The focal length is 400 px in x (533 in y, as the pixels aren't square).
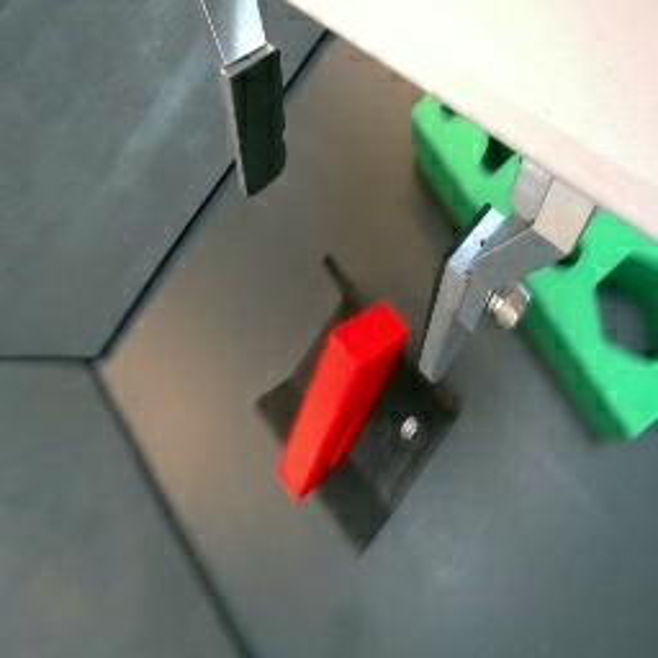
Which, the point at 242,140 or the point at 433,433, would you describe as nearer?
the point at 242,140

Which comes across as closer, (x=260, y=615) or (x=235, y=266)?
(x=260, y=615)

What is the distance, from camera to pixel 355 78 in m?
0.40

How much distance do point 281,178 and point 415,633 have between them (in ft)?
1.05

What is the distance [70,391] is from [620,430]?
46.4 cm

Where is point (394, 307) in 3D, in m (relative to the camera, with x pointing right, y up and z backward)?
(0.063, 0.014, -0.345)

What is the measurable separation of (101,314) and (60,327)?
1.60 inches

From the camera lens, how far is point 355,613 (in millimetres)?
310

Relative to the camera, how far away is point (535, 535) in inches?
11.24

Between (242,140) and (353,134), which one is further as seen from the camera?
(353,134)

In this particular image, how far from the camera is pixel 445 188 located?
32.7 cm

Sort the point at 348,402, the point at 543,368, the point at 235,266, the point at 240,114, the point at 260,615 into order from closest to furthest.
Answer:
the point at 240,114
the point at 348,402
the point at 543,368
the point at 260,615
the point at 235,266

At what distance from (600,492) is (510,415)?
69mm

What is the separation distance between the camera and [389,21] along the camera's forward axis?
0.08m

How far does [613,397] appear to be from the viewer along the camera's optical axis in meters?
0.24

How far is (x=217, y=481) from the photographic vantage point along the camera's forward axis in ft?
1.19

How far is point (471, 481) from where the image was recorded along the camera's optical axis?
0.30 meters

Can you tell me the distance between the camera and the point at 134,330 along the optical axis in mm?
417

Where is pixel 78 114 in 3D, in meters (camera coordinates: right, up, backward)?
(-0.226, 0.150, -0.369)

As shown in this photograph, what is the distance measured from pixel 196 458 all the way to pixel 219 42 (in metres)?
0.30

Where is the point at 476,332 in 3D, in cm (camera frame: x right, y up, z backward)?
(12.5, -0.2, -32.2)

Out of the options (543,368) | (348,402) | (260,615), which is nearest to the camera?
(348,402)

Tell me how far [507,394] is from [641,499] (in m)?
0.10
